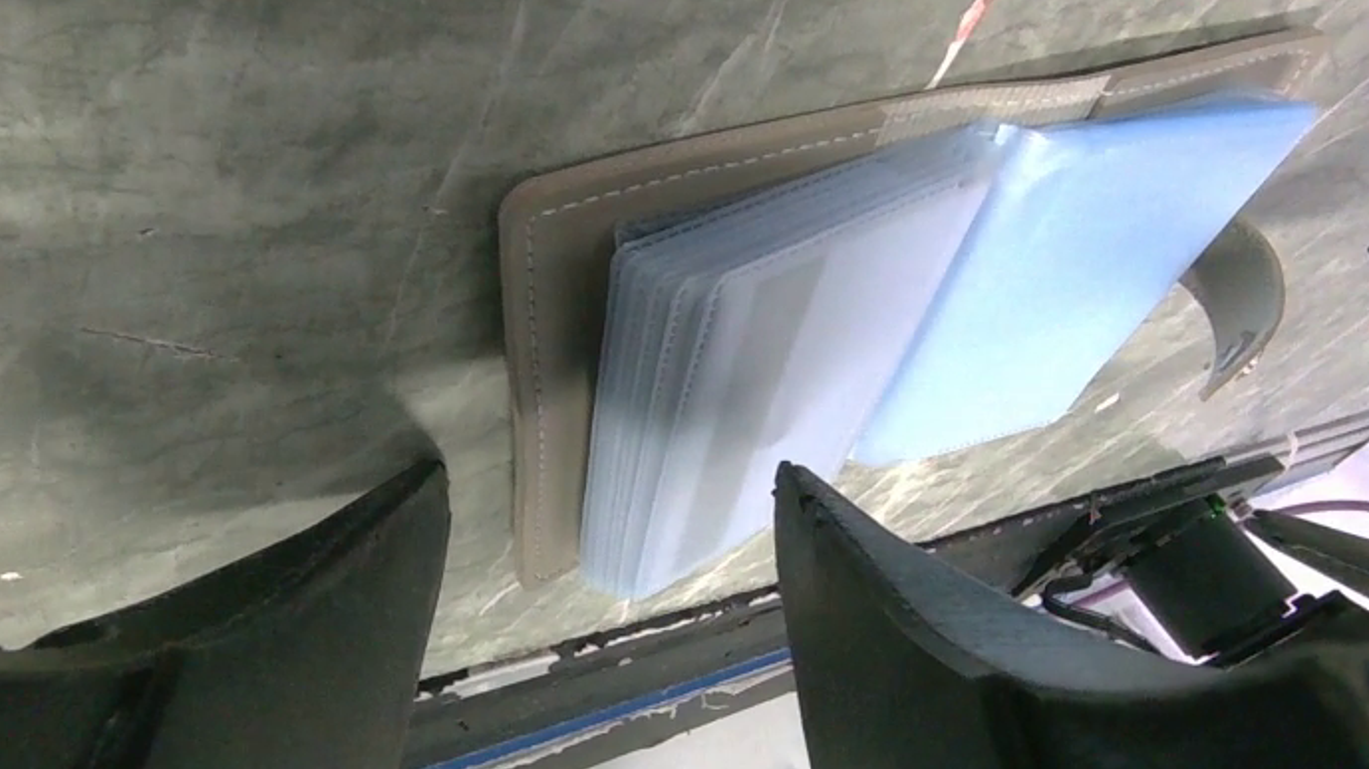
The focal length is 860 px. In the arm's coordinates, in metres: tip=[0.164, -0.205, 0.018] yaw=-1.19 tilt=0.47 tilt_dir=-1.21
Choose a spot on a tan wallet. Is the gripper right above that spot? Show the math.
Tan wallet: at (565, 211)
Spot straight below the gripper: (606, 477)
Error right in the picture ≈ -0.001 m
Error up in the picture ≈ 0.056 m
Picture right, in the arm's axes = (cos(yaw), sin(yaw)) = (cos(-1.19), sin(-1.19)) = (0.372, -0.928)
Picture up, in the arm's axes = (-sin(yaw), cos(yaw)) = (0.928, 0.372)
Move = error right × picture right + error up × picture up = -0.001 × (0.372, -0.928) + 0.056 × (0.928, 0.372) = (0.052, 0.022) m
Goal = tip + move = (0.164, -0.205) + (0.052, 0.022) = (0.216, -0.183) m
Distance to move = √(0.052² + 0.022²) = 0.056 m
Lined up (within 0.02 m)? 0.056 ≥ 0.02, so no
